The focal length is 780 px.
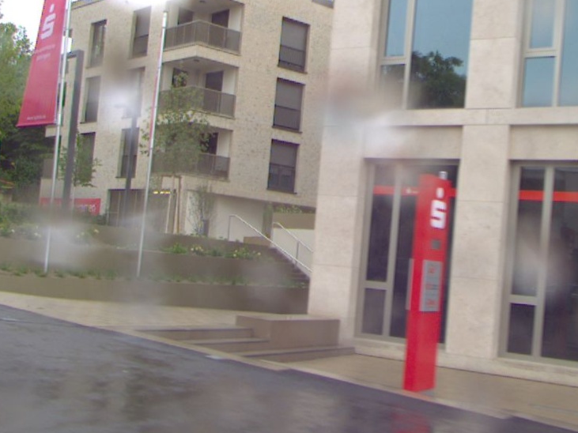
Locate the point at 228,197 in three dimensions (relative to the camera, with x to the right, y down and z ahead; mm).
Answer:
(-2733, -826, 36782)

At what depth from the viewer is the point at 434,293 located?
31.7 feet

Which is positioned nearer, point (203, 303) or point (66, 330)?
point (66, 330)

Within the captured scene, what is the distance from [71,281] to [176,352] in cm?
723

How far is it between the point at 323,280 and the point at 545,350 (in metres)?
4.21

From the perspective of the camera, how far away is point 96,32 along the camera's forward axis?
42.9 meters

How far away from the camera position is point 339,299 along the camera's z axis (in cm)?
1423

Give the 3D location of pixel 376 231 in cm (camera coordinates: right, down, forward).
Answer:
(164, 28, 1434)

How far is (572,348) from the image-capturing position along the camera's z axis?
12163mm

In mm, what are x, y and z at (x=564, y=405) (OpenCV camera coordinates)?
(3747, 2477, 10319)

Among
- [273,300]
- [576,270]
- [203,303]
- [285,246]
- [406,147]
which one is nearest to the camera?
[576,270]

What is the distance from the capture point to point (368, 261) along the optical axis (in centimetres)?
1434

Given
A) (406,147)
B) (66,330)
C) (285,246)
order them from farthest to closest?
(285,246)
(406,147)
(66,330)

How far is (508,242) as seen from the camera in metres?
12.9

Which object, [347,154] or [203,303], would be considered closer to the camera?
[347,154]

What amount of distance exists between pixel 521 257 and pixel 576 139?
2061 millimetres

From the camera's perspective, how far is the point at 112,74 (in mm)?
40717

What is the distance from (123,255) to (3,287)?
4335 millimetres

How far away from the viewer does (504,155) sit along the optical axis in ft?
42.1

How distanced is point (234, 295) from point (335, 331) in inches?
250

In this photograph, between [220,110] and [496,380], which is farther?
[220,110]

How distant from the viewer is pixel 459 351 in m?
12.9

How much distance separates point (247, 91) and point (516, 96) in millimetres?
24766
